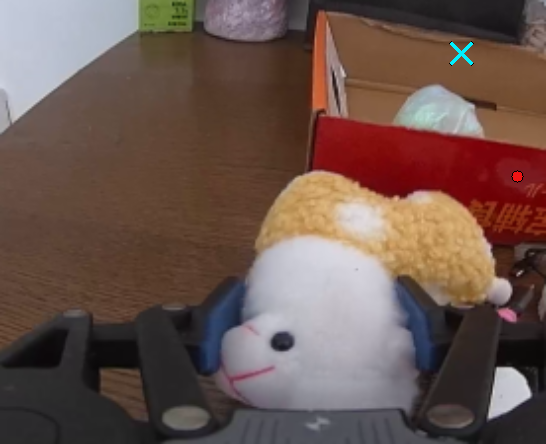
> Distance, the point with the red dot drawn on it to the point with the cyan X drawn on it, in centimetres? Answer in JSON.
{"answer_cm": 22.9}
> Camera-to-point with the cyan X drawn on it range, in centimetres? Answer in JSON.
{"answer_cm": 38.3}
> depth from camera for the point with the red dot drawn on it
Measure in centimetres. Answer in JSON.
{"answer_cm": 20.8}
